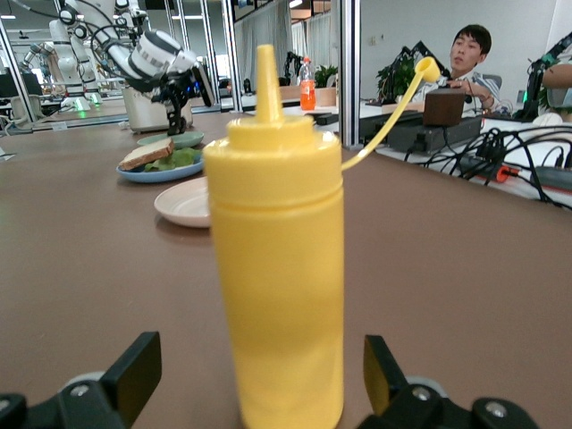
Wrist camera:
Query: Say the depth of the bottle @ (278, 268). Answer in a sentence.
Result: The depth is 137 mm.
Query: Could you tell me how far apart the spot at (358, 403) and the bottle @ (278, 268) really are? Answer in a sentence.
Result: It comes to 131 mm.
Query: From this vantage point, how far off is the spot at (258, 392)? Tell me briefly.
Result: Maybe 168 mm.
Query: What's the depth of the spot at (358, 403) in this frame? Answer in a sentence.
Result: The camera is 213 mm from the spot at (358, 403).
Query: Camera-to-spot at (37, 228) range? Answer in a sentence.
Result: That's 517 mm.
